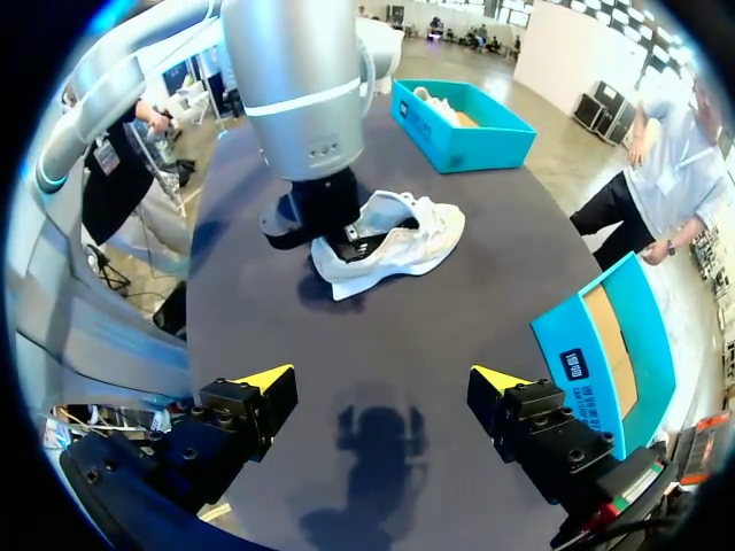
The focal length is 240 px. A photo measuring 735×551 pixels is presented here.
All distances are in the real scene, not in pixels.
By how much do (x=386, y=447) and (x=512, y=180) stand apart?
0.698 metres

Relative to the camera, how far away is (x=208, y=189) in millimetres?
529

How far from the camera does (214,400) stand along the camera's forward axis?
0.062 metres

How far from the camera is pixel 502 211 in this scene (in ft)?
1.678

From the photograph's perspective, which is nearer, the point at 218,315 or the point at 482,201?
the point at 218,315

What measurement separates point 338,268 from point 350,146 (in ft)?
0.625

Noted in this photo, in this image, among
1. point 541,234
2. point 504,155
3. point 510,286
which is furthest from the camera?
point 504,155

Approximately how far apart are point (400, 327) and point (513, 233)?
34.0 cm

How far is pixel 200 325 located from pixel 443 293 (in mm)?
472

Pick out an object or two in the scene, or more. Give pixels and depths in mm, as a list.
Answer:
- white shoe (402, 235): 341 mm
- table (482, 311): 403 mm

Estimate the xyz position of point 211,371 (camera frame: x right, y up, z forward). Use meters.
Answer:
(-0.310, -0.160, 0.333)

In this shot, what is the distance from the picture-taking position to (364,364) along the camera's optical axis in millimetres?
360

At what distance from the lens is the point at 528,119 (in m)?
2.402

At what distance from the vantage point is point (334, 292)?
1.281ft

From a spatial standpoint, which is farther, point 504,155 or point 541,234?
point 504,155

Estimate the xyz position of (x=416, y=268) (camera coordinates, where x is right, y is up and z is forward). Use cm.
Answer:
(5.6, 2.5, 41.1)

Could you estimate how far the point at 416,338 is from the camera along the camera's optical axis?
0.381m

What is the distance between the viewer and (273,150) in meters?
0.161
